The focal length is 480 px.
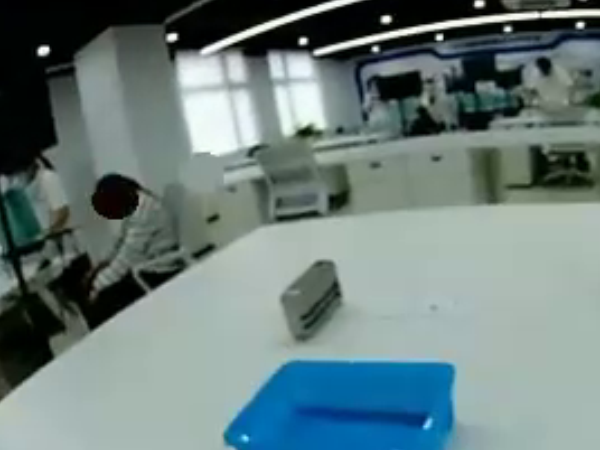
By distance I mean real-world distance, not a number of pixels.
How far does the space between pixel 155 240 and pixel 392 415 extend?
2201mm

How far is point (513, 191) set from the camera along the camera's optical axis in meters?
4.267

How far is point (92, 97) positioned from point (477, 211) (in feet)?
13.823

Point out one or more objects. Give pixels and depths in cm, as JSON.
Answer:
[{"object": "container", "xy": [339, 426], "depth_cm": 40.1}]

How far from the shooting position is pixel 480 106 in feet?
17.244

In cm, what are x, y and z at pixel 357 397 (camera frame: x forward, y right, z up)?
(41.1, 5.0, -15.7)

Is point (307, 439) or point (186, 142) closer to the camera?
point (307, 439)

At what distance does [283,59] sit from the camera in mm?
6387

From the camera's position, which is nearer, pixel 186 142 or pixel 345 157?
pixel 345 157

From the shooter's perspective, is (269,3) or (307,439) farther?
(269,3)

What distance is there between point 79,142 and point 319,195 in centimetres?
310.8

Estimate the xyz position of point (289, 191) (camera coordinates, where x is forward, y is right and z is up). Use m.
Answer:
(3.299, -0.075, 0.234)

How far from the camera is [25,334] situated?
2280mm

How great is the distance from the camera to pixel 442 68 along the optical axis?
5.751 m

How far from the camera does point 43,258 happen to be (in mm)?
2296

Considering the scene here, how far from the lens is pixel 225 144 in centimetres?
604.8

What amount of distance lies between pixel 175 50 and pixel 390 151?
3.899 metres

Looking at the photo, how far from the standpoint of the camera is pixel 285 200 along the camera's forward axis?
3.330 metres
